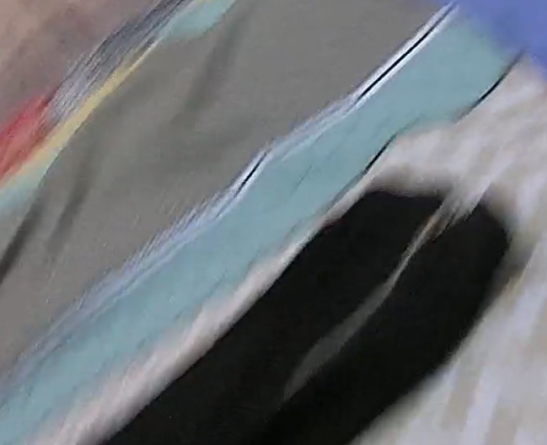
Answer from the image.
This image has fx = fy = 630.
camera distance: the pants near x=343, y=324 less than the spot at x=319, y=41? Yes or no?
yes

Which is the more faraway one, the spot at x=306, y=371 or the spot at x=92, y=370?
the spot at x=92, y=370

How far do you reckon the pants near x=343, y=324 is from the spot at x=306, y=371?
approximately 2.9 cm

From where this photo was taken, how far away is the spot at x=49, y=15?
approximately 101.9 cm

